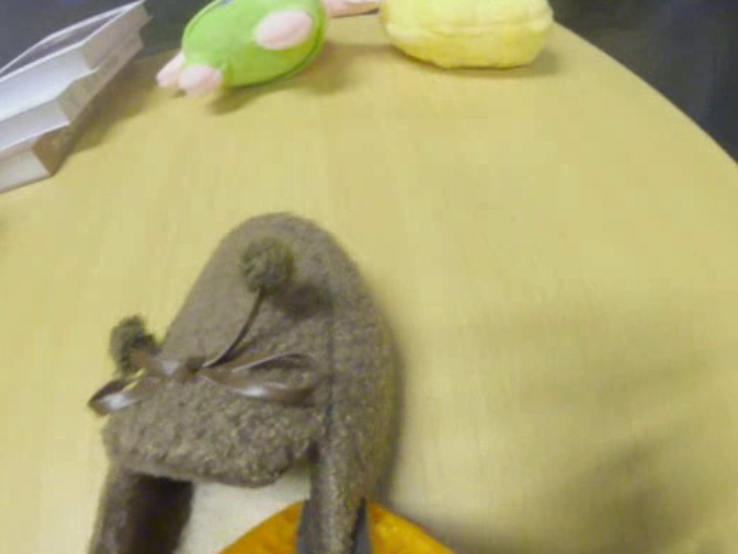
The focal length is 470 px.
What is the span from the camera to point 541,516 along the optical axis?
0.520 ft

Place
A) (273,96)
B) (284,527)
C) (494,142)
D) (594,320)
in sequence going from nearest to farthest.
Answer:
(284,527), (594,320), (494,142), (273,96)

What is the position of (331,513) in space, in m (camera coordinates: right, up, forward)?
(-0.010, -0.077, 0.118)

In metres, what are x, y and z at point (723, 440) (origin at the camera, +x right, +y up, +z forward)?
(0.173, -0.082, 0.164)

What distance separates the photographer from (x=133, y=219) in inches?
12.35

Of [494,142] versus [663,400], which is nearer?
[663,400]

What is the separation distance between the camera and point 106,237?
305mm

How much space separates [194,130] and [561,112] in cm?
31.2

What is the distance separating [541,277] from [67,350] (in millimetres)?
279

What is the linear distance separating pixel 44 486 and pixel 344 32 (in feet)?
1.92

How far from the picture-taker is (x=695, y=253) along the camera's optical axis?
0.777ft

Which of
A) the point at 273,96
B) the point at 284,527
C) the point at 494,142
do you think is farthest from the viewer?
the point at 273,96

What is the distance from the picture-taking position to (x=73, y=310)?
26.2cm

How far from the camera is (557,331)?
21.5 cm

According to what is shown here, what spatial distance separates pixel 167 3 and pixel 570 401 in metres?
0.92

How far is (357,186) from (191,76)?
0.21 meters

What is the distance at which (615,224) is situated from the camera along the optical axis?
256 mm

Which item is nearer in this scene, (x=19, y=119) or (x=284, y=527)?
(x=284, y=527)

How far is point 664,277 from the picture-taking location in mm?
229

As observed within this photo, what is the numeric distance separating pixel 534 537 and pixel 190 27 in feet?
1.65

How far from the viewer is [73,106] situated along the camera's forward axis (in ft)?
1.19

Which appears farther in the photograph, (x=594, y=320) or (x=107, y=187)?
(x=107, y=187)

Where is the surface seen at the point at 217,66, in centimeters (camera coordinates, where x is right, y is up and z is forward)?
(-12.9, 22.0, 36.5)
